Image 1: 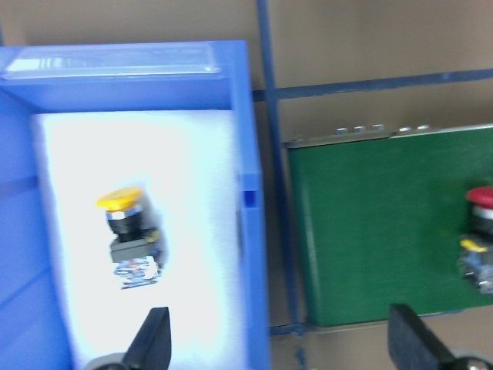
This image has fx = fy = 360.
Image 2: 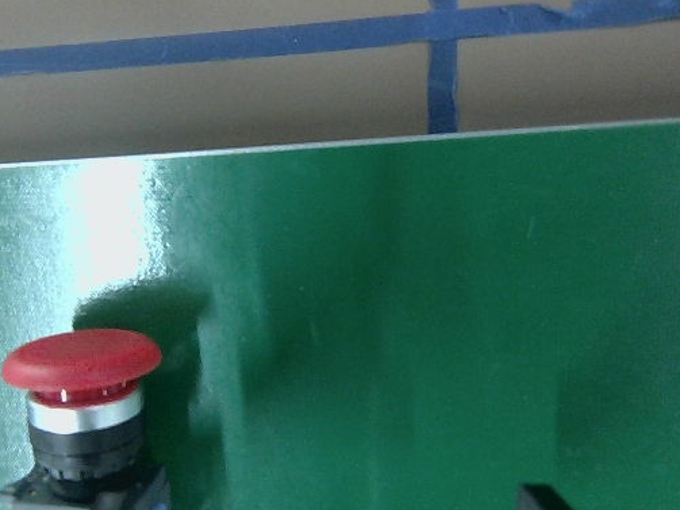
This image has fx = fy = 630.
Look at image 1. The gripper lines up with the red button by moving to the right.
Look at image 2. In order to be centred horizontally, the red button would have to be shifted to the right.
